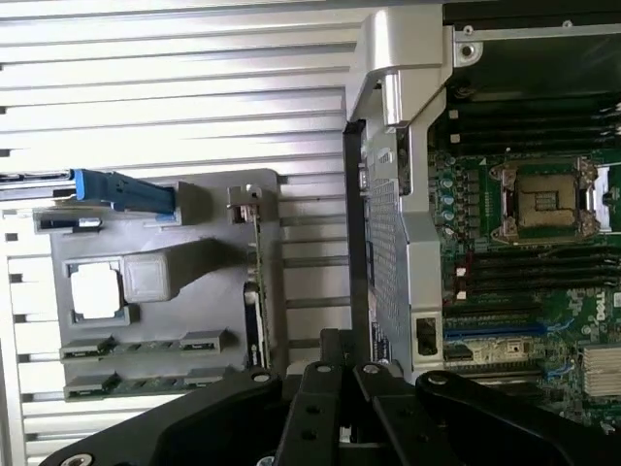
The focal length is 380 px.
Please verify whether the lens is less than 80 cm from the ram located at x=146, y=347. Yes.
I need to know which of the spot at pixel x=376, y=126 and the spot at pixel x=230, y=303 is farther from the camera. The spot at pixel x=230, y=303.
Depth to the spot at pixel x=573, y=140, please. 34.1 cm.
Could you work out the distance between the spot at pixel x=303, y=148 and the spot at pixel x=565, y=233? 25.3 cm.
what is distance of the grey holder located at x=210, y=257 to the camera 34.2 cm.
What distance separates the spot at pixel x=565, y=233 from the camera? 34.5 cm.
